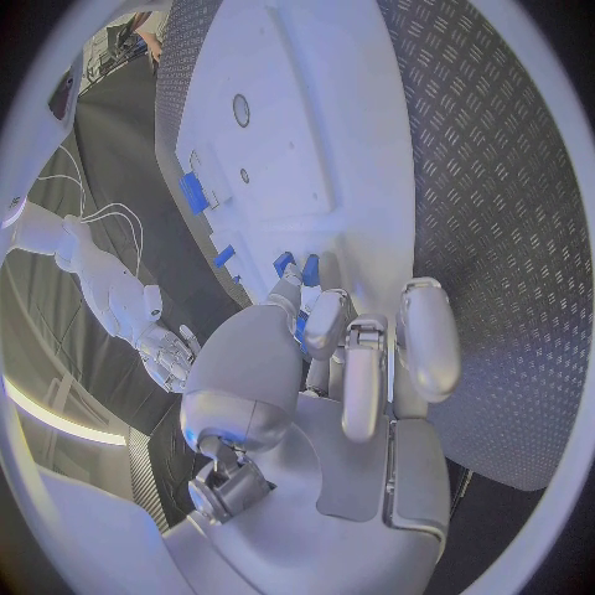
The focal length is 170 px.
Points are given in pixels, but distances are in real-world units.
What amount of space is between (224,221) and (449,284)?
297 millimetres

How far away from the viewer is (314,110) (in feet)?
0.247

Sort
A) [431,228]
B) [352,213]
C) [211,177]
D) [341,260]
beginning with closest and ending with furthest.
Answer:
1. [431,228]
2. [352,213]
3. [341,260]
4. [211,177]

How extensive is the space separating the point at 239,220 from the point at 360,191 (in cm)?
17.6

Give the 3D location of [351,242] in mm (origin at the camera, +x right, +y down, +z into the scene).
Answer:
(38, -34, 117)

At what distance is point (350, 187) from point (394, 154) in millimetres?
33

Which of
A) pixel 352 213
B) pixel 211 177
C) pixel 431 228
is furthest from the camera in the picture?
pixel 211 177

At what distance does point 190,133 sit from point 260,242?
0.180 m

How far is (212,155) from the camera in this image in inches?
6.25

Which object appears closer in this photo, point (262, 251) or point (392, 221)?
point (392, 221)

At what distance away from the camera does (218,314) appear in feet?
3.917

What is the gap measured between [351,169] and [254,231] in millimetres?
145

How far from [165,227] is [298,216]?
1060 mm

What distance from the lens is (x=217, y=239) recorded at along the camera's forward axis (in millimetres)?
306

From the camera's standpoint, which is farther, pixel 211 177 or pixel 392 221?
pixel 211 177

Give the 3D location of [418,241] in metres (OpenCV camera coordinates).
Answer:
(0.072, -0.029, 0.085)

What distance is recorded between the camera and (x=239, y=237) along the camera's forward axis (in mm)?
240

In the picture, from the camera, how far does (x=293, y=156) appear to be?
0.097m

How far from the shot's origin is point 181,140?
0.199 metres

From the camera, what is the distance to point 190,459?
29.64 inches

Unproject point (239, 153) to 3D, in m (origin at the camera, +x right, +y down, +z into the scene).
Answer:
(-0.056, -0.109, 0.128)

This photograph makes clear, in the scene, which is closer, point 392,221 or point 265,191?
point 392,221

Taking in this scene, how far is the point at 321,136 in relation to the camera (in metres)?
0.084
